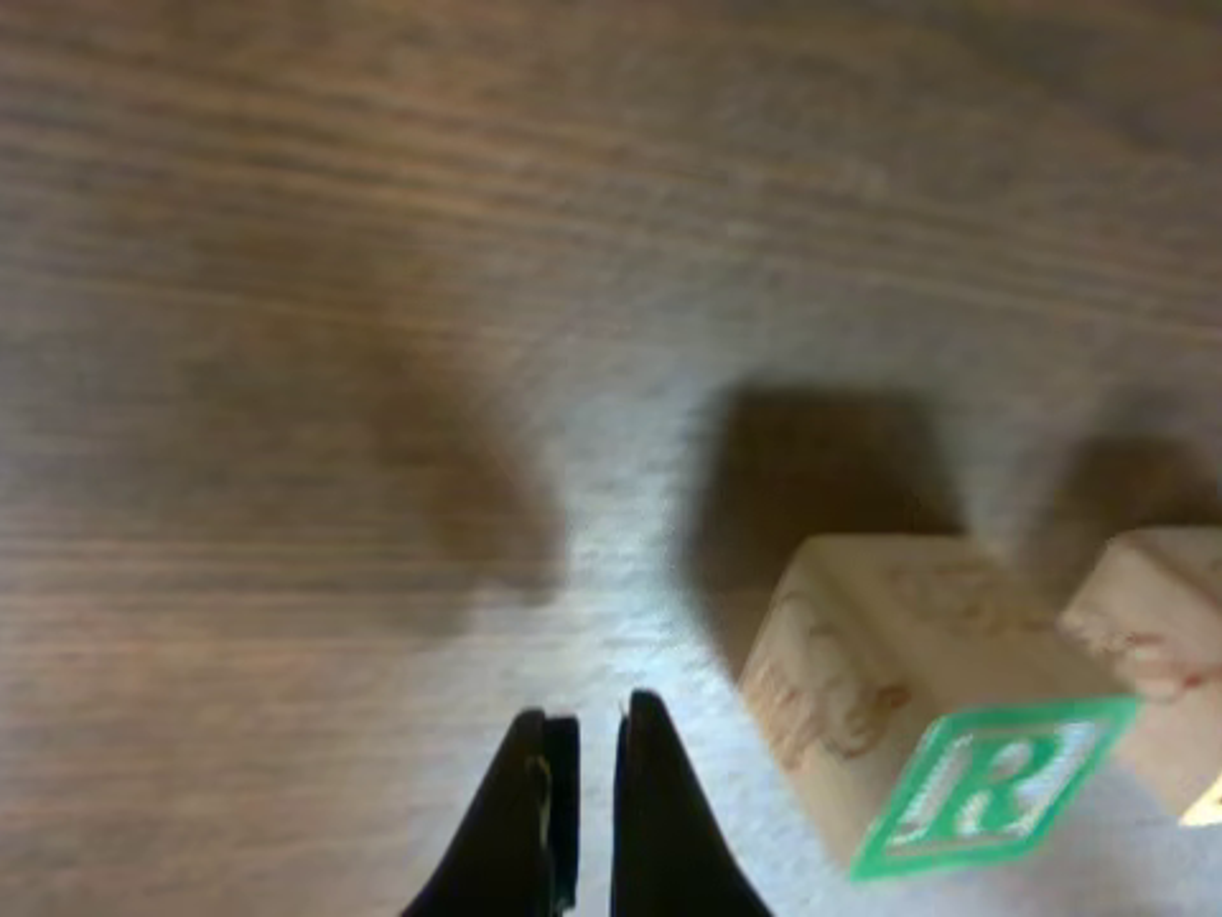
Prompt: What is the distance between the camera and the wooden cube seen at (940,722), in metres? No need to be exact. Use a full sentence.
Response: The z-distance from the camera to the wooden cube seen at (940,722) is 0.09m.

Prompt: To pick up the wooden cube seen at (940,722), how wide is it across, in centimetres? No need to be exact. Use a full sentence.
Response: Edge to edge, the wooden cube seen at (940,722) spans 4cm.

